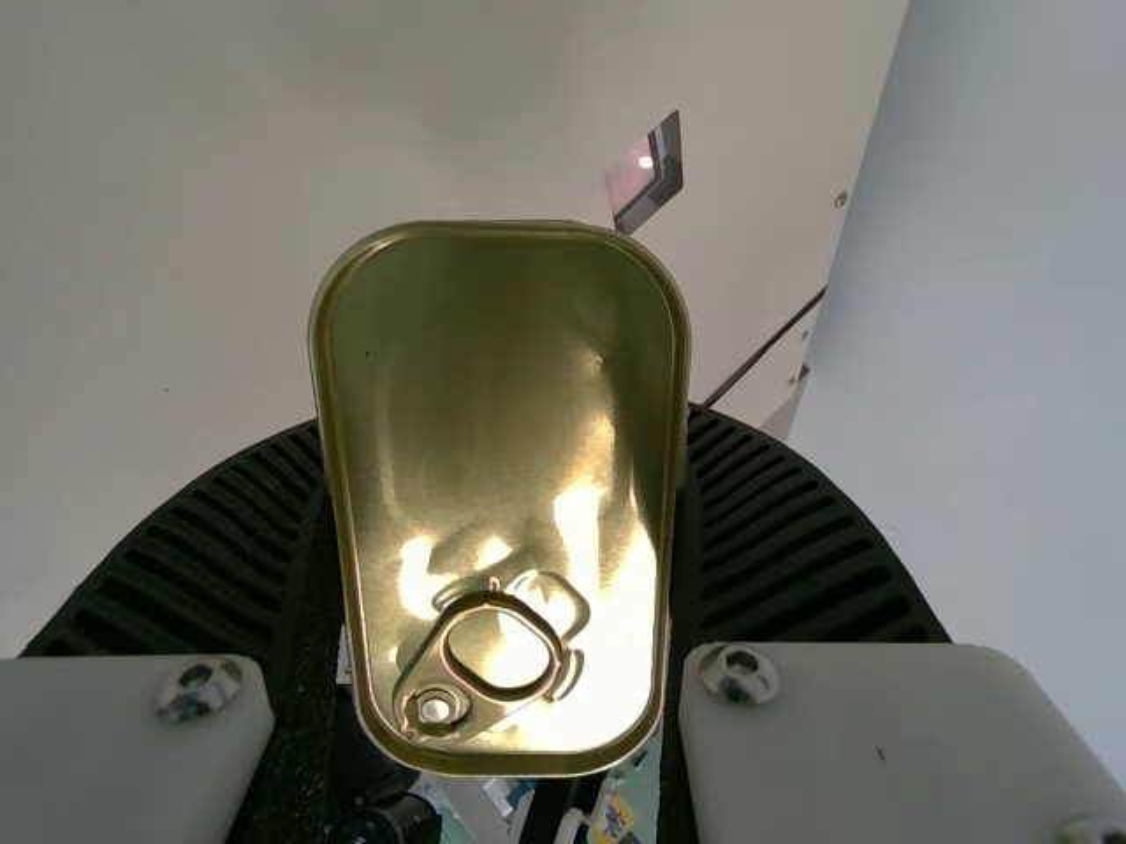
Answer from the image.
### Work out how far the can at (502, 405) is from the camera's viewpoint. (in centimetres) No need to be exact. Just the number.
10

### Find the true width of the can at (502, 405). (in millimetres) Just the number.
52

